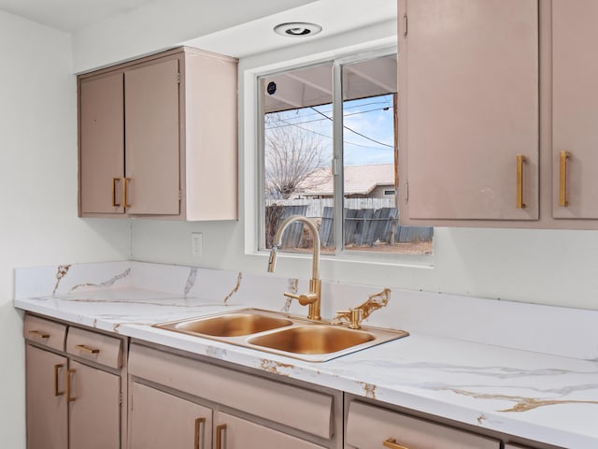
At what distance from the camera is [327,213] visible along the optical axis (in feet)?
8.34

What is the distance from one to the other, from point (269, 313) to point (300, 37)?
116 centimetres

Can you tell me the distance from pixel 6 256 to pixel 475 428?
2.35 m

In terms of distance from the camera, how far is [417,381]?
1482 millimetres

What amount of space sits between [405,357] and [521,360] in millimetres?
335

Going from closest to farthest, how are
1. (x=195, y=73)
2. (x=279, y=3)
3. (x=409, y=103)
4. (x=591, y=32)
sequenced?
(x=591, y=32) → (x=409, y=103) → (x=279, y=3) → (x=195, y=73)

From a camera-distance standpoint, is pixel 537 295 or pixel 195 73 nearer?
pixel 537 295

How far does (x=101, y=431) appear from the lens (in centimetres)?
240

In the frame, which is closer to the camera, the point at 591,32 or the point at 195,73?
the point at 591,32

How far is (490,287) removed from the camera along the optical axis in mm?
1920

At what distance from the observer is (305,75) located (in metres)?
2.62

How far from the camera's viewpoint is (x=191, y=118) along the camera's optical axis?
250cm

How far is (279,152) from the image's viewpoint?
2.73 m

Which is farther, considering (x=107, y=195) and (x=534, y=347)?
(x=107, y=195)

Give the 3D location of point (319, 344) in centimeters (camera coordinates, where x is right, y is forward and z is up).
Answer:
(8, 216, -45)

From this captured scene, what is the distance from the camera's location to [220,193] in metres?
2.65

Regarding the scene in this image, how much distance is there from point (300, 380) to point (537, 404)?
2.09 ft

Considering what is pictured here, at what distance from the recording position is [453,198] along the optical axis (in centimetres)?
166

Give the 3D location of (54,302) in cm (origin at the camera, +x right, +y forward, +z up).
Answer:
(-116, 272, -37)

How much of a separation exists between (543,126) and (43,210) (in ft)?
7.88

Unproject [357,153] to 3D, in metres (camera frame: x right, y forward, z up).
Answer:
(0.25, 2.43, 0.30)

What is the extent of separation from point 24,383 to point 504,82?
2584mm

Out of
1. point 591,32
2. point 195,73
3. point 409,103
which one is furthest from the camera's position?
point 195,73
